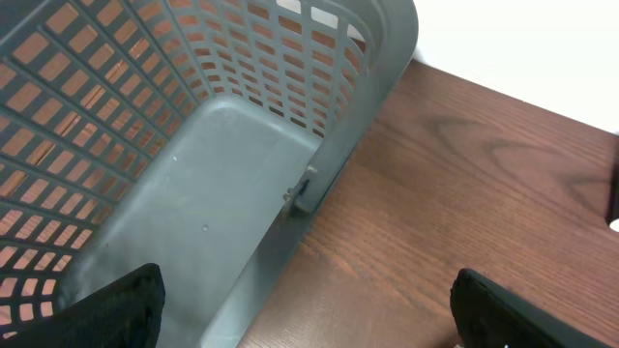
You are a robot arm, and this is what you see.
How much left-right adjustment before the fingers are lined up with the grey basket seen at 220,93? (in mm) I'd say 135 millimeters left.
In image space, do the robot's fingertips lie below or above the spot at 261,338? In the shot, the robot's fingertips are above the spot at 261,338.
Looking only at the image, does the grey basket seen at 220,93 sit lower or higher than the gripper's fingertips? The grey basket seen at 220,93 is higher in the image.
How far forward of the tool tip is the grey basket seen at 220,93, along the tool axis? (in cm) That'd be 39.3 centimeters.
